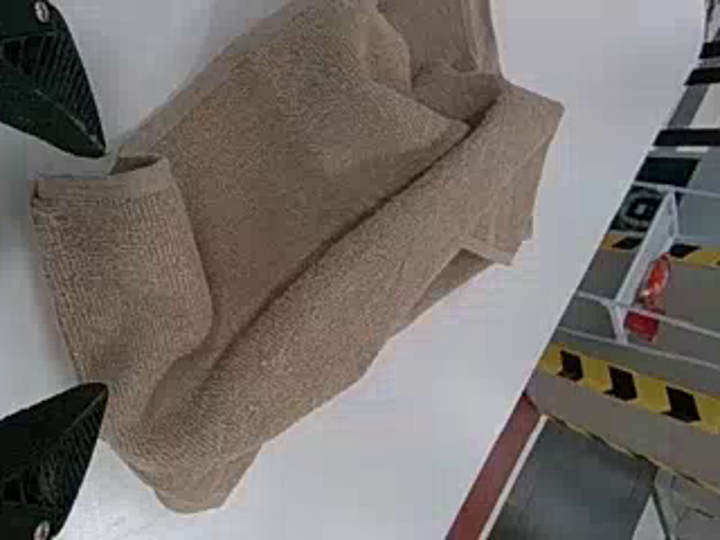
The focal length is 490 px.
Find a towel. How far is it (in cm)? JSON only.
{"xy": [318, 187], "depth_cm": 25.0}
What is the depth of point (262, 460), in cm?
31.5
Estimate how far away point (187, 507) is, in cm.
23.9
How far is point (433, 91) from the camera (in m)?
0.278
